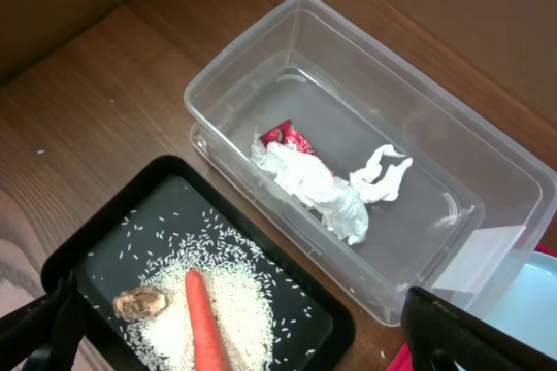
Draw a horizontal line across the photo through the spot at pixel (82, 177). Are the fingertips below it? yes
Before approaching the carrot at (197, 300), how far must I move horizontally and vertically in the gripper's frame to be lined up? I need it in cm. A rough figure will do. 5cm left and 18cm down
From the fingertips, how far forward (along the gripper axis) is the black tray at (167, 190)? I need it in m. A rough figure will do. approx. 0.28m
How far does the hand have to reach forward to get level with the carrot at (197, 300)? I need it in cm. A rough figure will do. approx. 18cm
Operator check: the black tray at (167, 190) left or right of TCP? left
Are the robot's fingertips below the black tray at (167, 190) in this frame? yes
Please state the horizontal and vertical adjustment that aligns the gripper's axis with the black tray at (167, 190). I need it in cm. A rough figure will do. 9cm left and 10cm down
